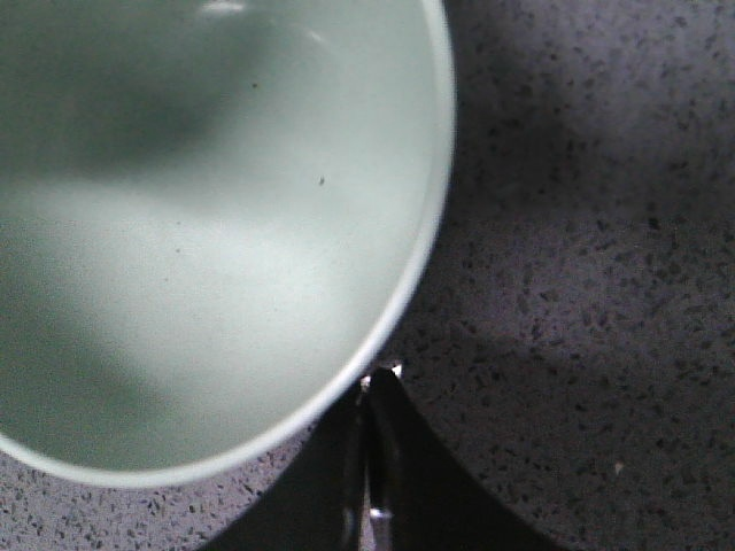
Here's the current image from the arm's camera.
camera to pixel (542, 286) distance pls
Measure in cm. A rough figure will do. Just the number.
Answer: 14
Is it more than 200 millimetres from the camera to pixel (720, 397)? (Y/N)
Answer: N
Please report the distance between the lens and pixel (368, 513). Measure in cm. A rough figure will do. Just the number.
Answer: 10
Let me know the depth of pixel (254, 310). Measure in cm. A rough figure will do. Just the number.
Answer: 15
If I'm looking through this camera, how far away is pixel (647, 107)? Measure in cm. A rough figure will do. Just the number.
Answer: 14
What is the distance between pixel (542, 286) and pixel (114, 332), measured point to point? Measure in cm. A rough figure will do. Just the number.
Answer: 11
